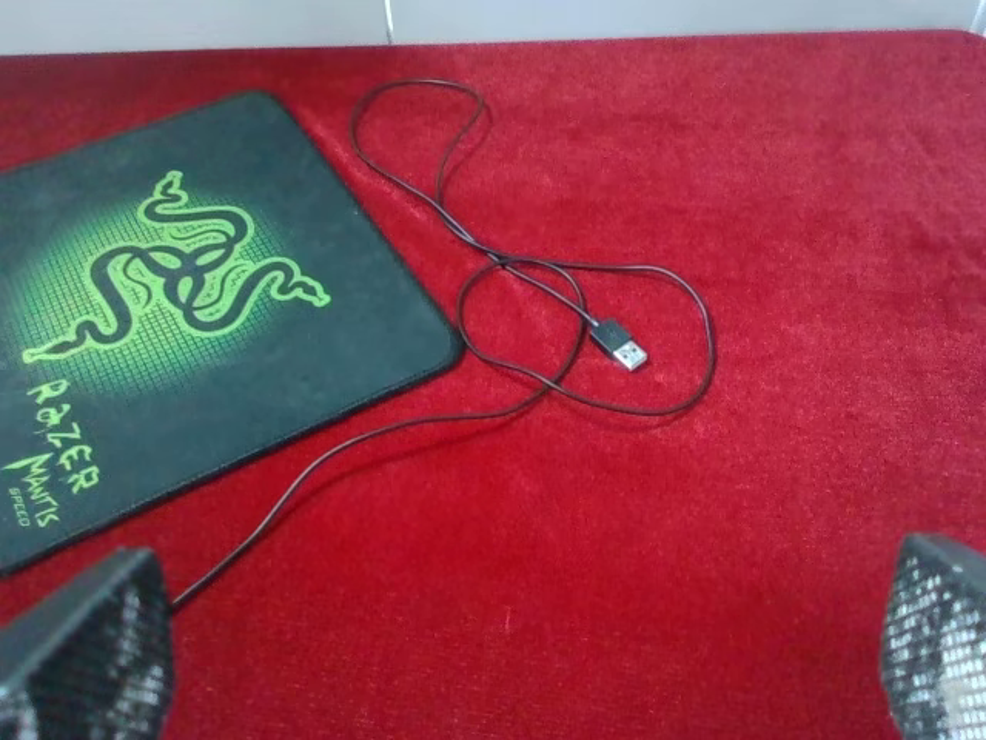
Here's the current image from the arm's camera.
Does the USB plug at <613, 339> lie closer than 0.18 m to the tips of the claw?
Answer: No
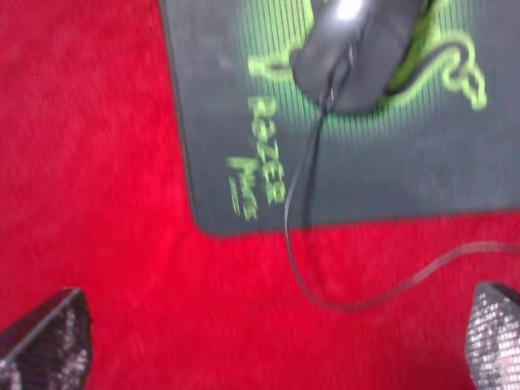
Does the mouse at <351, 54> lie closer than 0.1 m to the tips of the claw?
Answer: No
